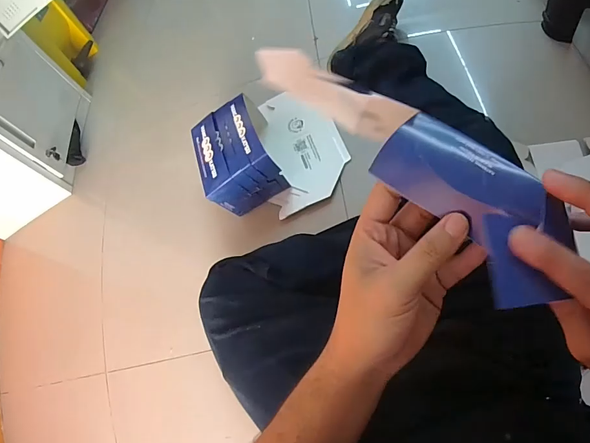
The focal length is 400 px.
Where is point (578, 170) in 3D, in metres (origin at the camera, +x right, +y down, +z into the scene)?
(0.505, -0.115, 0.587)

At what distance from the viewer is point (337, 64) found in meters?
0.736

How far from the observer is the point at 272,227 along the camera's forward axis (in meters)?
0.741

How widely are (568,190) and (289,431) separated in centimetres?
23.9

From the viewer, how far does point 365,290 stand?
0.230 m

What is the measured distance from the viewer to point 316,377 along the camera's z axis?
0.247 meters

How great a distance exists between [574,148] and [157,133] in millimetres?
992

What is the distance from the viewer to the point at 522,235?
169 mm

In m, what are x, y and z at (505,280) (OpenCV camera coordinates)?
(0.100, 0.026, 0.168)

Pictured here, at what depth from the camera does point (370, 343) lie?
22.4 cm

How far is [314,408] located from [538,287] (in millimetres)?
164

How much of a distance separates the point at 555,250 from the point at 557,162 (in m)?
0.575

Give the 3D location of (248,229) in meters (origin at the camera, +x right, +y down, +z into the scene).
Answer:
(-0.089, 0.014, 0.760)

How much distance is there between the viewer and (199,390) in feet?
2.333

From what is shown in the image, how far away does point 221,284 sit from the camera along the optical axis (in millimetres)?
586

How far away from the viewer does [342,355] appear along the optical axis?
9.29 inches
